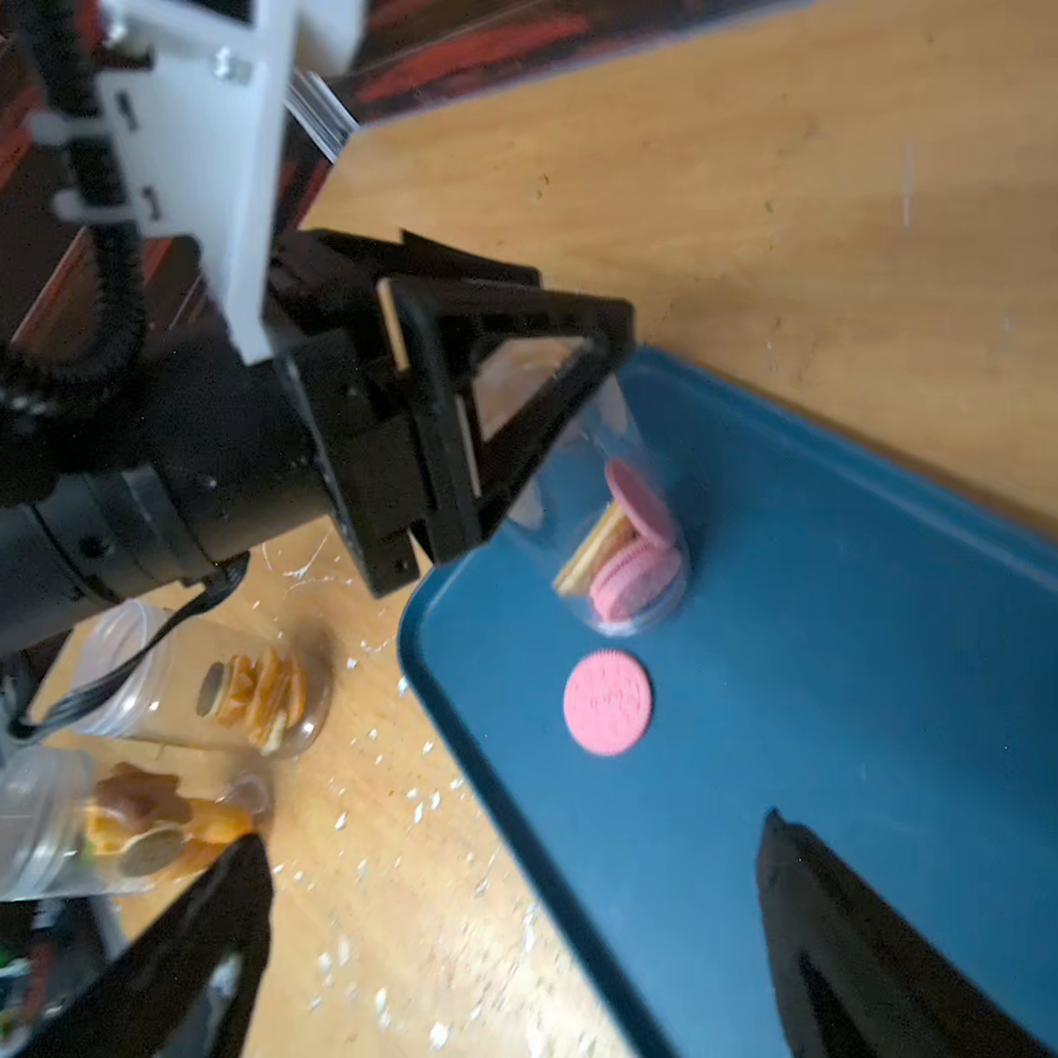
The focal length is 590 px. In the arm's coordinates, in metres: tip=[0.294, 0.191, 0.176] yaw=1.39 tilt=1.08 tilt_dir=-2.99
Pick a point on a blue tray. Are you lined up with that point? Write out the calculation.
Blue tray: at (933, 733)
Spot straight below the gripper: (744, 880)
Offset right in the picture ≈ 0.072 m
Offset up in the picture ≈ 0.042 m
Picture right, in the arm's axes = (cos(yaw), sin(yaw)) = (cos(1.39), sin(1.39)) = (0.180, 0.984)
Picture up, in the arm's axes = (-sin(yaw), cos(yaw)) = (-0.984, 0.180)
Move = offset right * picture right + offset up * picture up = 0.072 * (0.180, 0.984) + 0.042 * (-0.984, 0.180) = (-0.028, 0.078) m
Goal = tip + move = (0.294, 0.191) + (-0.028, 0.078) = (0.266, 0.269) m
Length of the move = sqrt((-0.028)^2 + 0.078^2) = 0.083 m
Lined up (within 0.02 m)? 0.083 >= 0.02, so no
